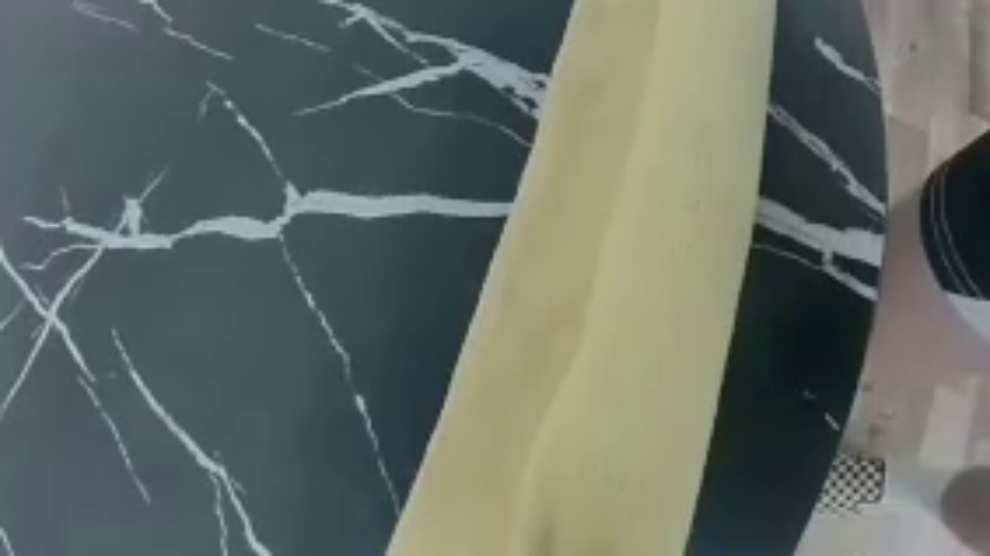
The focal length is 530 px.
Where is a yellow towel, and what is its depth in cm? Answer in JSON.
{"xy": [578, 407], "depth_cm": 12.7}
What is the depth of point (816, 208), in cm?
13.3
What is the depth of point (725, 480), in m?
0.121
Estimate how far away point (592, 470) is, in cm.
12.3
